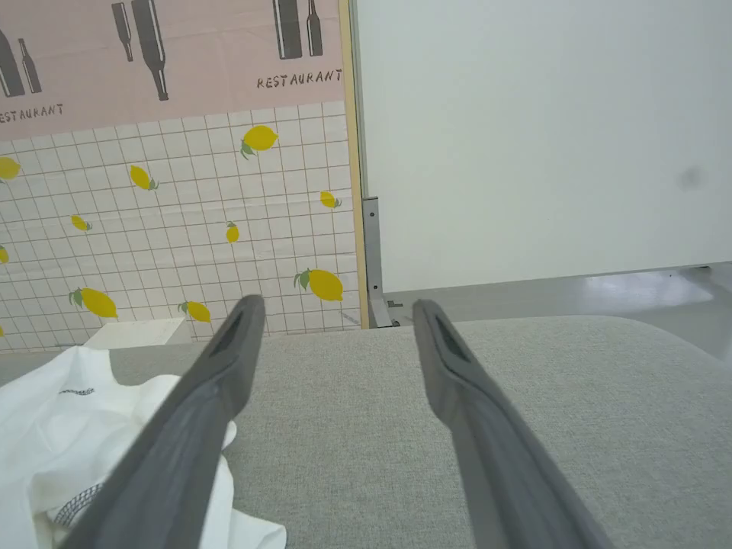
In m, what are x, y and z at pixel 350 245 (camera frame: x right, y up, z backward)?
(-0.039, 0.069, -0.882)

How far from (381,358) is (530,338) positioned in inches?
6.17

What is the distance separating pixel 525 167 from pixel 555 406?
846 millimetres

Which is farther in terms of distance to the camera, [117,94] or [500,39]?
[500,39]

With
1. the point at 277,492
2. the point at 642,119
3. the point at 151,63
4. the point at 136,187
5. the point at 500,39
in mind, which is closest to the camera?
the point at 277,492

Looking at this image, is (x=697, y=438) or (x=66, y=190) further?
(x=66, y=190)

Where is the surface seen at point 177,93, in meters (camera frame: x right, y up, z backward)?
(-0.387, 0.374, -0.725)

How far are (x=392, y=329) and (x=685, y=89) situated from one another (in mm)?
1059

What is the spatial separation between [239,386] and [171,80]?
84.7 centimetres

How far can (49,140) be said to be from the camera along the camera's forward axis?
72.9 centimetres

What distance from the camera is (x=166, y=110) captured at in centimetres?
73.5

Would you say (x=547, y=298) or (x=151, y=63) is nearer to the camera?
(x=151, y=63)

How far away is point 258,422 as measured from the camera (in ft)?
0.945

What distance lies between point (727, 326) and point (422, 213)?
843mm

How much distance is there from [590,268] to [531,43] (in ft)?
2.081

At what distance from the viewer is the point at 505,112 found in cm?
95.5

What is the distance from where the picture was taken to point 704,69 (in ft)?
3.132

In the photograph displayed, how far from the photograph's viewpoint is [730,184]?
107.9cm

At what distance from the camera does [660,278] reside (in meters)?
1.304

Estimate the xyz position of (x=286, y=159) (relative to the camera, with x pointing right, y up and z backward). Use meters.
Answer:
(-0.173, 0.249, -0.797)

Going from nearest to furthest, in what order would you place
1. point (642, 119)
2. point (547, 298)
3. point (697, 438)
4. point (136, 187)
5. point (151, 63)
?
point (697, 438)
point (151, 63)
point (136, 187)
point (642, 119)
point (547, 298)

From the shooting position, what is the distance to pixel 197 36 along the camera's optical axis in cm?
69.3

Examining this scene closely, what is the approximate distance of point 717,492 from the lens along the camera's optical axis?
0.790 ft
